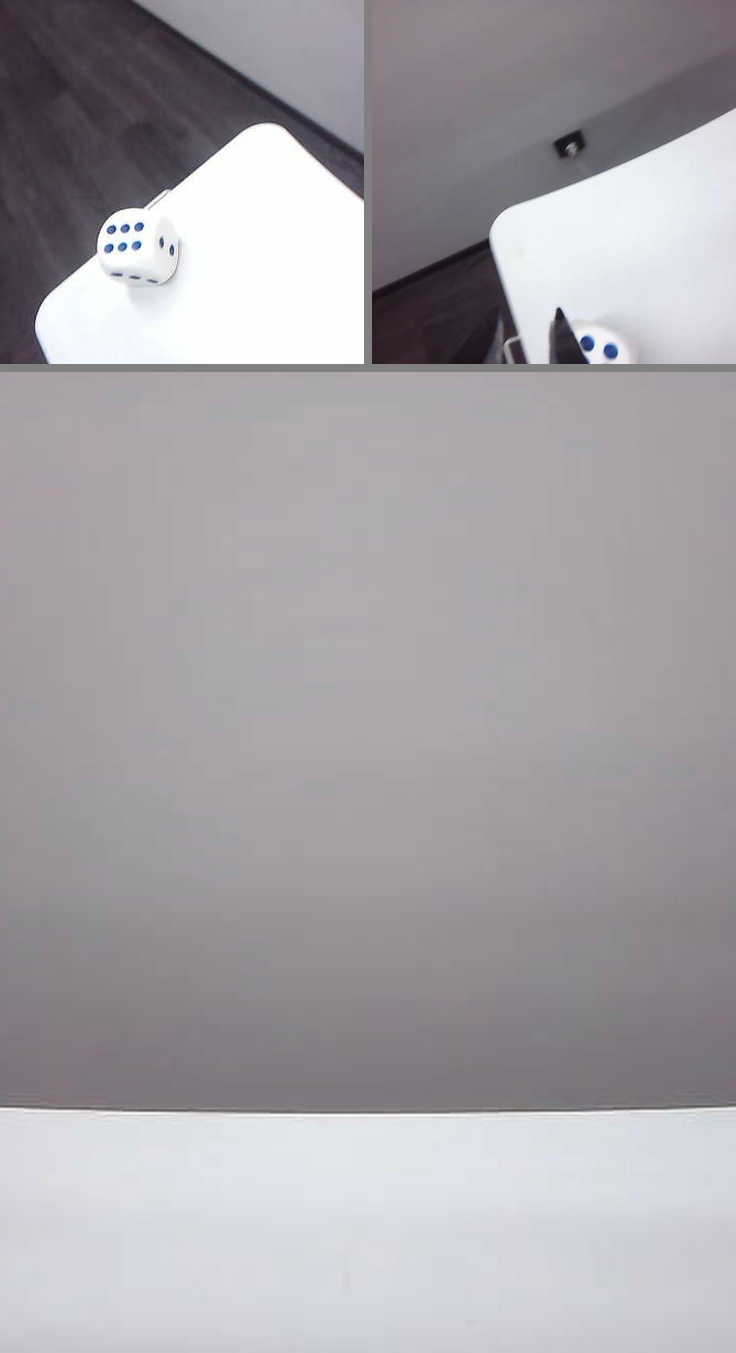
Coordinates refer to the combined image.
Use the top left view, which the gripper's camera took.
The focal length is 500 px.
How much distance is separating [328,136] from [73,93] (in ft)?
4.395

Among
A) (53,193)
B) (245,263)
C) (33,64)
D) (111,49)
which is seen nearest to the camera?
(245,263)

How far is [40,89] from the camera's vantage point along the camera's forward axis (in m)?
2.567

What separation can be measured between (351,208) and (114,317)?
1.122ft

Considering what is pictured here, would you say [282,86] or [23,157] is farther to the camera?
[23,157]

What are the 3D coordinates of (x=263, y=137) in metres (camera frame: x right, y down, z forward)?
(0.124, -0.067, 0.761)

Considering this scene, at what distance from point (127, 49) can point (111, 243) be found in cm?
195.2

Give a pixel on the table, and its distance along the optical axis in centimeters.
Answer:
[295,305], 58.7 centimeters

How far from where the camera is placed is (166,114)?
2055mm

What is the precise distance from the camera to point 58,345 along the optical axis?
684 mm

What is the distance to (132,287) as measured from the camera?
2.267 feet

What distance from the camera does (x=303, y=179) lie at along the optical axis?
0.686 metres

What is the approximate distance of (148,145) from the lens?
1993 millimetres

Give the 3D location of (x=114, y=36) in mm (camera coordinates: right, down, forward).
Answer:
(-341, -739, 2560)

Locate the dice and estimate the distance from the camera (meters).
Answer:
(139,249), 0.622 meters

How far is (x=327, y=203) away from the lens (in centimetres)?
64.9

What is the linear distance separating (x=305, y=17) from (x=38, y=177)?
4.557ft

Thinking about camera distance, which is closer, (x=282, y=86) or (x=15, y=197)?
(x=282, y=86)

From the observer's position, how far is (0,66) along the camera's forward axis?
2.861m
